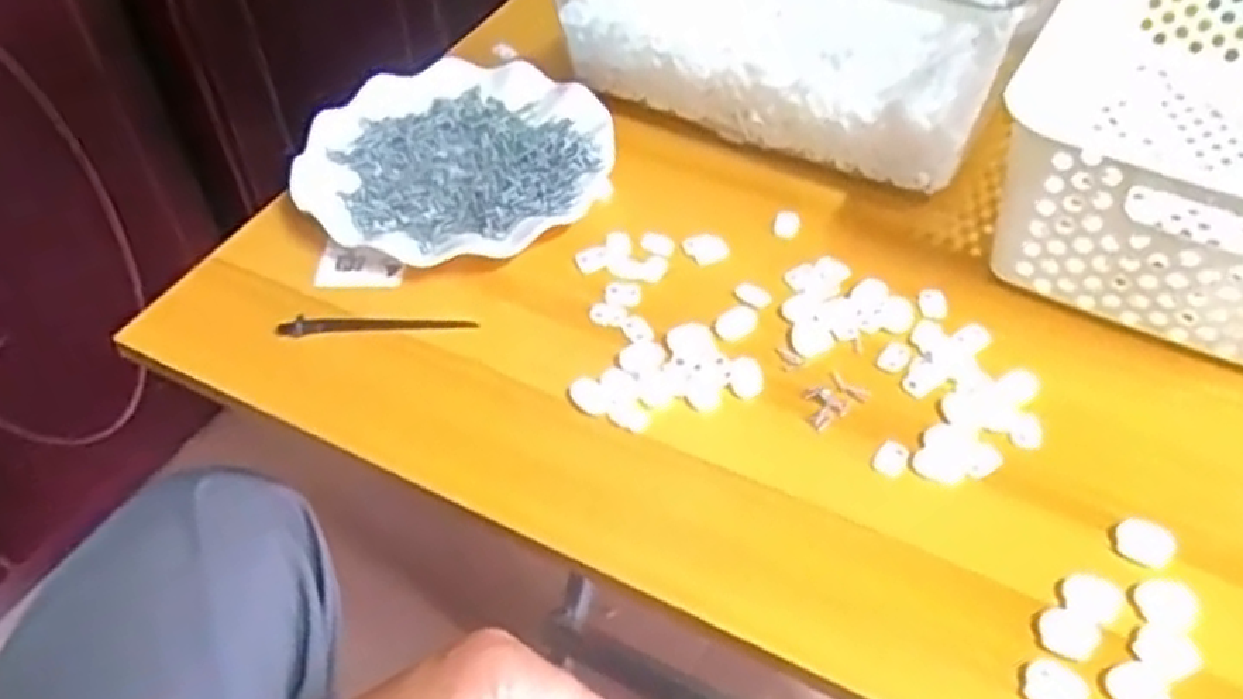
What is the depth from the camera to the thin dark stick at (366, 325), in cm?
56.1
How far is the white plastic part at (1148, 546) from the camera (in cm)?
45.7
